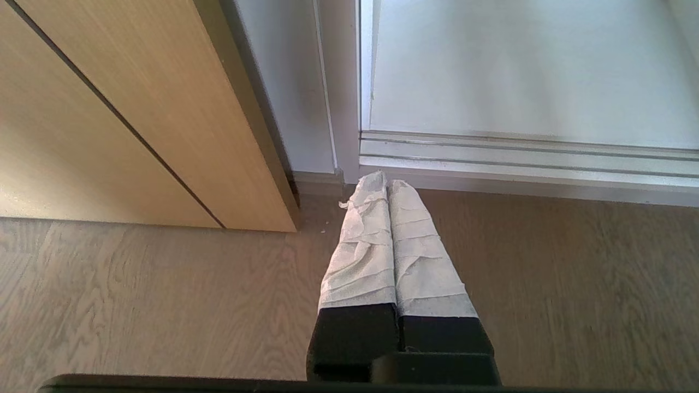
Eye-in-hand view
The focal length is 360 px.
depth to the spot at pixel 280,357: 64.0 centimeters.
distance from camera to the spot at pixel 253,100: 41.4 centimeters.
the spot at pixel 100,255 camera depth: 73.0 centimeters.
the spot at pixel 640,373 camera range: 63.5 centimeters.
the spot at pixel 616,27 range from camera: 90.5 centimeters.
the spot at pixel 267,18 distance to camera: 41.1 centimeters.
